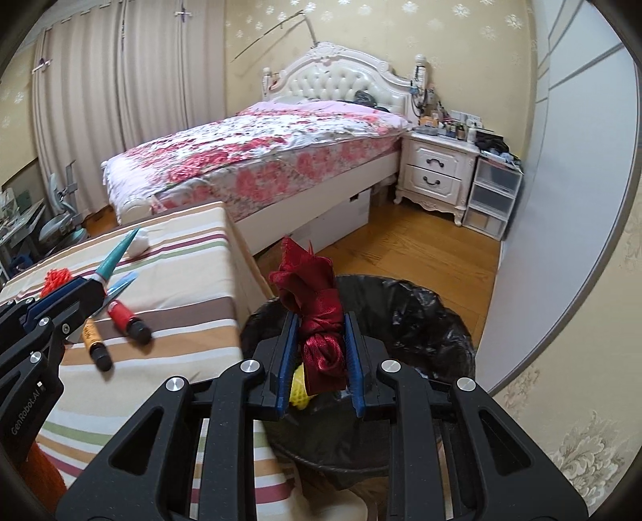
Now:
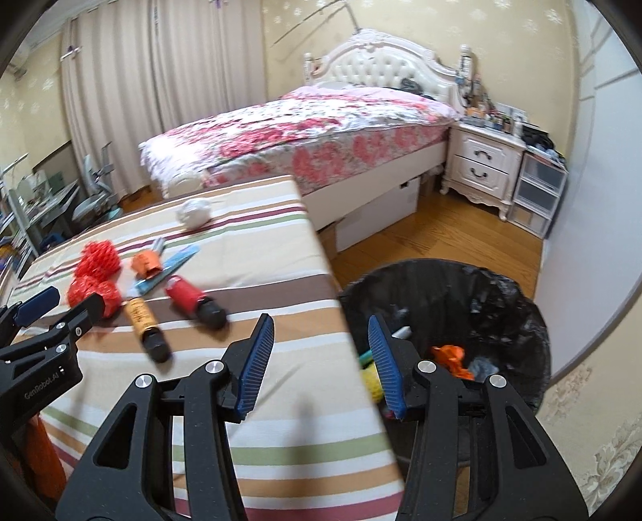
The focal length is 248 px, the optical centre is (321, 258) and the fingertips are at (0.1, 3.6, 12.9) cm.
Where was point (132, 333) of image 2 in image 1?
[85, 348]
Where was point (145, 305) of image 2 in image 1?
[93, 325]
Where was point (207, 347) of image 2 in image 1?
[136, 358]
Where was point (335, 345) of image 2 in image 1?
[227, 357]
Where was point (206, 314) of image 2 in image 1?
[135, 332]
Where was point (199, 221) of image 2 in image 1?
[138, 250]
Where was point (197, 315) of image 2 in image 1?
[128, 333]
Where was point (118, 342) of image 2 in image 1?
[76, 356]
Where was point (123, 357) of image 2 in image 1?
[80, 368]
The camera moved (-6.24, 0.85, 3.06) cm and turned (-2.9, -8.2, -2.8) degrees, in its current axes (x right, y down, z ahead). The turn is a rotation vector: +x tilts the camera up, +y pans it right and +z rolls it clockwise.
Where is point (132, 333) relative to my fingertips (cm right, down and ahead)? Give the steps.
In image 1: (85, 348)
Lens distortion: too large to triangulate
Depth ≈ 17.1 cm
Right of the camera ≈ -17.4 cm
Down from the camera ≈ 6.9 cm
From the fingertips = (right, down, depth) - fingertips = (-17.4, 6.9, 17.1) - (0.1, 3.6, 12.9) = (-17.5, 3.3, 4.2) cm
Between the fingers? no
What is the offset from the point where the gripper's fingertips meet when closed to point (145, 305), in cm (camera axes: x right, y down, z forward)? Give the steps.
In image 1: (93, 325)
Lens distortion: too large to triangulate
Depth ≈ 17.7 cm
Right of the camera ≈ -15.8 cm
Down from the camera ≈ 4.2 cm
From the fingertips = (right, down, depth) - fingertips = (-15.8, 4.2, 17.7) - (0.1, 3.6, 12.9) = (-15.9, 0.6, 4.8) cm
Between the fingers? no
